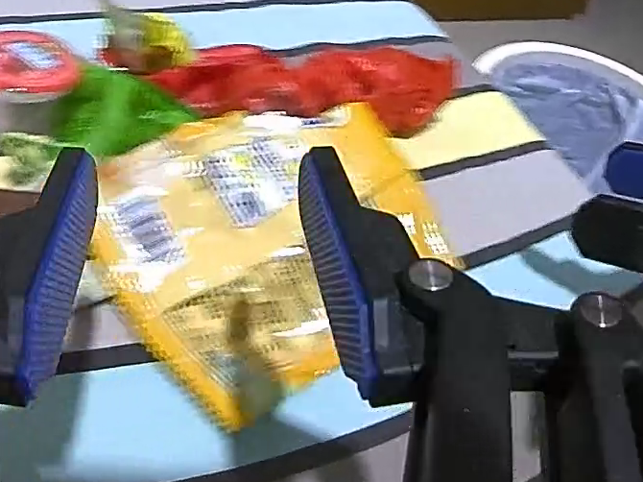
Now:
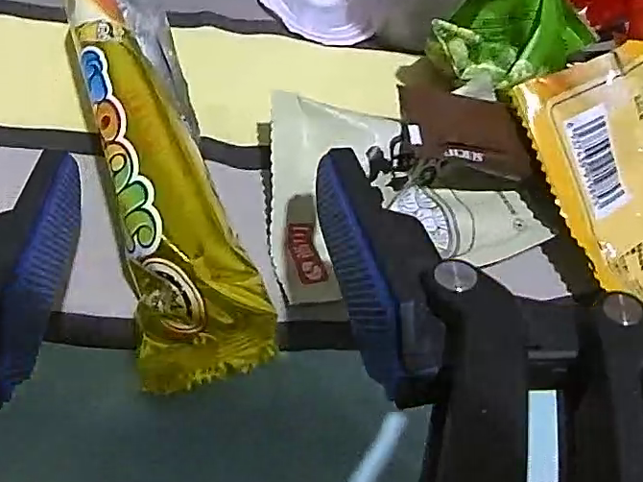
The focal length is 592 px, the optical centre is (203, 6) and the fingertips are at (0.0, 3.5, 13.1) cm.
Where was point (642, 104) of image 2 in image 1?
[195, 177]
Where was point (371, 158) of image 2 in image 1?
out of view
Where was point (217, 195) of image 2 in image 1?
out of view
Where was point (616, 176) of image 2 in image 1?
[169, 242]
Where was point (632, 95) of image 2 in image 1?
[185, 171]
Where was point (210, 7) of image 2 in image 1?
out of view
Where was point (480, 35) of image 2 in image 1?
[54, 137]
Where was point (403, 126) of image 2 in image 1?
out of view
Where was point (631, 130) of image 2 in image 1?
[185, 201]
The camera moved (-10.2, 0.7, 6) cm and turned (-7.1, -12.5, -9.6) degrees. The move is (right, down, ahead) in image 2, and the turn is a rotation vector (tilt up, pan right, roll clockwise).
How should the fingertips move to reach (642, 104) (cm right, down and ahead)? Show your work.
Same point in image 1: (195, 177)
Lens distortion: too large to triangulate
Estimated depth ≈ 14.3 cm
Right of the camera ≈ 13.5 cm
Down from the camera ≈ 3.0 cm
Offset = (right, down, depth) - fingertips = (13.5, 3.0, 14.3) - (0.0, 3.5, 13.1) = (13.5, -0.5, 1.2) cm
Between the fingers? no
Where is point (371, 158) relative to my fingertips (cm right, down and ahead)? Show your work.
Same point in image 1: out of view, so can't triangulate
Estimated depth ≈ 14.4 cm
Right of the camera ≈ 4.3 cm
Down from the camera ≈ 3.9 cm
Offset = (right, down, depth) - fingertips = (4.3, 3.9, 14.4) - (0.0, 3.5, 13.1) = (4.3, 0.4, 1.3) cm
Between the fingers? maybe
